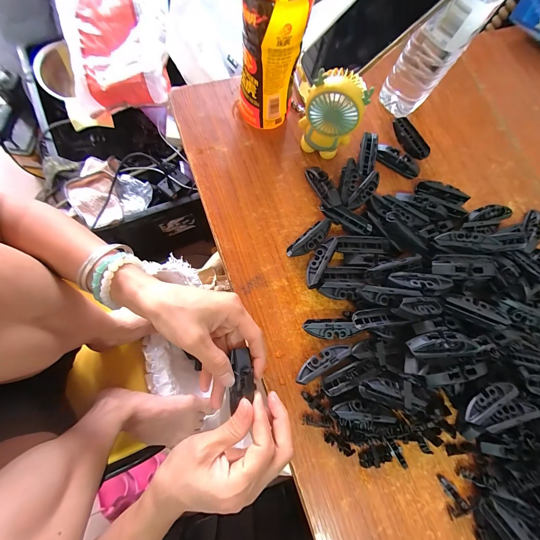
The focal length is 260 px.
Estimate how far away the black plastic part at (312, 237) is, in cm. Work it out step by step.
Edge pixels: (289, 257), (331, 220)
Actual span ≈ 7.0 cm
Span in pixels = √((331 - 289)² + (257 - 220)²) = 56 px
Distance = focal length × actual span / span in pixels = 260 × 7.0 / 56 = 32.5 cm
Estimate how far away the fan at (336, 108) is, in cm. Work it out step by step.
Edge pixels: (347, 69), (307, 153)
Actual span ≈ 11.6 cm
Span in pixels = √((347 - 307)² + (153 - 69)²) = 93 px
Distance = focal length × actual span / span in pixels = 260 × 11.6 / 93 = 32.4 cm
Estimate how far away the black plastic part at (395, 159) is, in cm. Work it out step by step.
Edge pixels: (377, 148), (419, 174)
Actual span ≈ 7.1 cm
Span in pixels = √((419 - 377)² + (174 - 148)²) = 49 px
Distance = focal length × actual span / span in pixels = 260 × 7.1 / 49 = 37.7 cm
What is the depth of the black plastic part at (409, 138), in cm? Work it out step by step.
Edge pixels: (395, 118), (425, 159)
Actual span ≈ 7.5 cm
Span in pixels = √((425 - 395)² + (159 - 118)²) = 51 px
Distance = focal length × actual span / span in pixels = 260 × 7.5 / 51 = 38.2 cm
